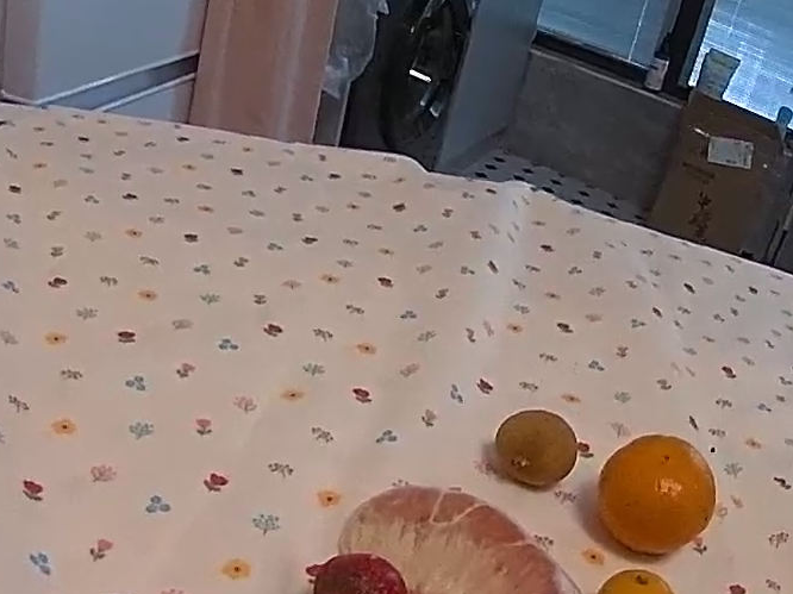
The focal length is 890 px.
If I'm looking into the lens and want the small greenish-brown fruit seen at x=535, y=444 moved next to the small red fruit seen at x=356, y=589, do I move it to my right or left? -> right
Which direction should the small greenish-brown fruit seen at x=535, y=444 be nudged, left or right, to bring it sideways toward the small red fruit seen at x=356, y=589 in the picture? -> left
